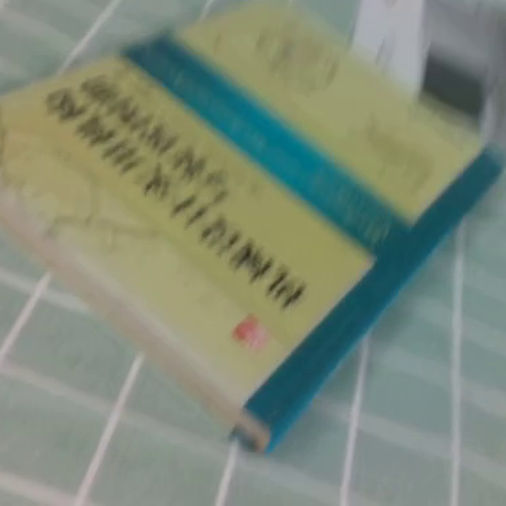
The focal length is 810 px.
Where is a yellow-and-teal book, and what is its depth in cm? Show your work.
Location: (227, 180)
Edge pixels: (102, 60), (385, 308)
Size in the image = sqrt((385 - 102)^2 + (308 - 60)^2) = 376 px
True size ≈ 19.0 cm
Depth = focal length * true size / size in the image = 810 * 19.0 / 376 = 40.9 cm
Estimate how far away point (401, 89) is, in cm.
51.7
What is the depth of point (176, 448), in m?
0.316
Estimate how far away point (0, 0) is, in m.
0.458
